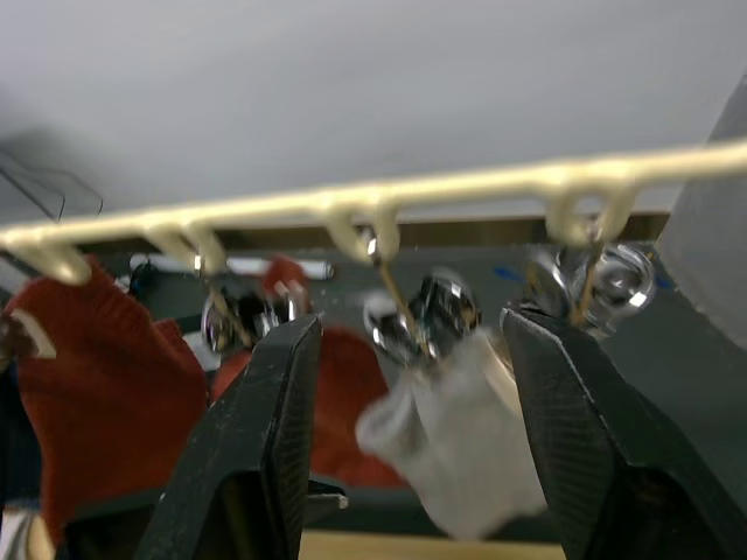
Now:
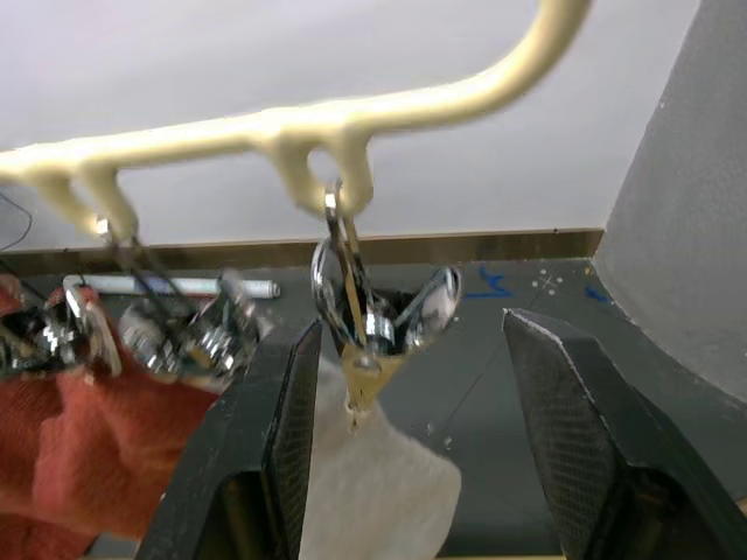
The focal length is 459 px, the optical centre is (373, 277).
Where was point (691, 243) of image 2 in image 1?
out of view
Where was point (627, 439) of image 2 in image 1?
on the gripper
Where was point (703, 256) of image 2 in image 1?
out of view
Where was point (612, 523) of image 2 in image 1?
on the gripper
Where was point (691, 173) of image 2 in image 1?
out of view
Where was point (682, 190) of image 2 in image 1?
out of view
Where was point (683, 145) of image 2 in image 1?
out of view
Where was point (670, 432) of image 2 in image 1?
on the gripper
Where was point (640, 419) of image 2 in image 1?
on the gripper
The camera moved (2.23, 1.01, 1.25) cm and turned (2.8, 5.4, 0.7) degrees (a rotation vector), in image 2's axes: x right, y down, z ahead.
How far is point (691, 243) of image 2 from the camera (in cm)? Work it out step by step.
In image 1: out of view, so can't triangulate
Estimated depth ≈ 78.5 cm
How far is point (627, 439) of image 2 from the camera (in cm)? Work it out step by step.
In image 1: it moves with the camera, so can't triangulate
Estimated depth ≈ 6.2 cm
